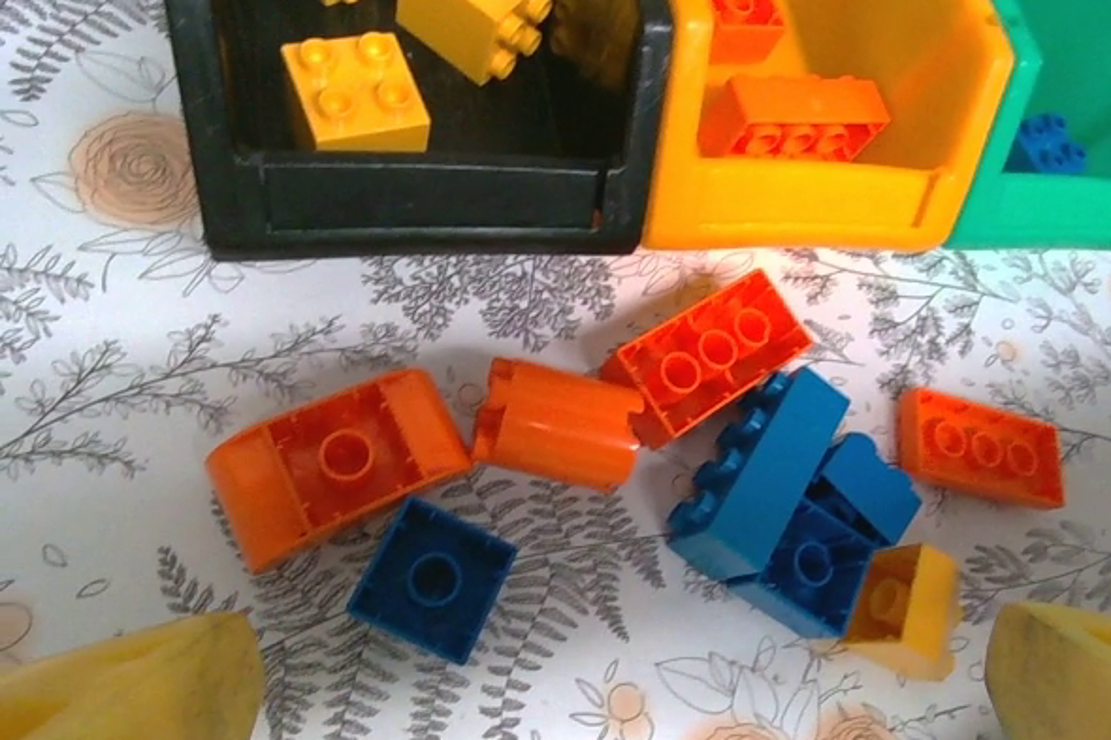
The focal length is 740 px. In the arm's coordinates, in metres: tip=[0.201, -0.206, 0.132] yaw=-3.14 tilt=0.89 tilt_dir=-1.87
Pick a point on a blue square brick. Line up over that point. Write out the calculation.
Blue square brick: at (434, 577)
Spot straight below the gripper: (471, 659)
Gap right in the image ≈ -0.014 m
Gap up in the image ≈ 0.020 m
Image right, in the arm's axes = (cos(yaw), sin(yaw)) = (cos(-3.14), sin(-3.14)) = (-1.000, -0.002)
Image up, in the arm's axes = (-sin(yaw), cos(yaw)) = (0.002, -1.000)
Move = gap right × image right + gap up × image up = -0.014 × (-1.000, -0.002) + 0.020 × (0.002, -1.000) = (0.014, -0.020) m
Target = tip + move = (0.201, -0.206) + (0.014, -0.020) = (0.215, -0.226) m
Distance to move = √(0.014² + (-0.020)²) = 0.024 m
Lined up before moving (within 0.02 m)? 0.024 ≥ 0.02, so no
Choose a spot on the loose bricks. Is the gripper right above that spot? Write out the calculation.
Loose bricks: at (712, 351)
Spot straight below the gripper: (471, 659)
Gap right in the image ≈ 0.069 m
Gap up in the image ≈ 0.093 m
Image right, in the arm's axes = (cos(yaw), sin(yaw)) = (cos(-3.14), sin(-3.14)) = (-1.000, -0.002)
Image up, in the arm's axes = (-sin(yaw), cos(yaw)) = (0.002, -1.000)
Move = gap right × image right + gap up × image up = 0.069 × (-1.000, -0.002) + 0.093 × (0.002, -1.000) = (-0.069, -0.093) m
Target = tip + move = (0.201, -0.206) + (-0.069, -0.093) = (0.132, -0.299) m
Distance to move = √((-0.069)² + (-0.093)²) = 0.116 m
Lined up (within 0.02 m)? 0.116 ≥ 0.02, so no
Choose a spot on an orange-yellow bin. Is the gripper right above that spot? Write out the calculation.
Orange-yellow bin: at (791, 204)
Spot straight below the gripper: (471, 659)
Gap right in the image ≈ 0.088 m
Gap up in the image ≈ 0.137 m
Image right, in the arm's axes = (cos(yaw), sin(yaw)) = (cos(-3.14), sin(-3.14)) = (-1.000, -0.002)
Image up, in the arm's axes = (-sin(yaw), cos(yaw)) = (0.002, -1.000)
Move = gap right × image right + gap up × image up = 0.088 × (-1.000, -0.002) + 0.137 × (0.002, -1.000) = (-0.088, -0.137) m
Target = tip + move = (0.201, -0.206) + (-0.088, -0.137) = (0.113, -0.343) m
Distance to move = √((-0.088)² + (-0.137)²) = 0.163 m
Lined up (within 0.02 m)? 0.163 ≥ 0.02, so no
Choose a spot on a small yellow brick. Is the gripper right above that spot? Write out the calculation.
Small yellow brick: at (901, 603)
Spot straight below the gripper: (471, 659)
Gap right in the image ≈ 0.121 m
Gap up in the image ≈ 0.015 m
Image right, in the arm's axes = (cos(yaw), sin(yaw)) = (cos(-3.14), sin(-3.14)) = (-1.000, -0.002)
Image up, in the arm's axes = (-sin(yaw), cos(yaw)) = (0.002, -1.000)
Move = gap right × image right + gap up × image up = 0.121 × (-1.000, -0.002) + 0.015 × (0.002, -1.000) = (-0.121, -0.015) m
Target = tip + move = (0.201, -0.206) + (-0.121, -0.015) = (0.080, -0.221) m
Distance to move = √((-0.121)² + (-0.015)²) = 0.122 m
Lined up (within 0.02 m)? 0.122 ≥ 0.02, so no
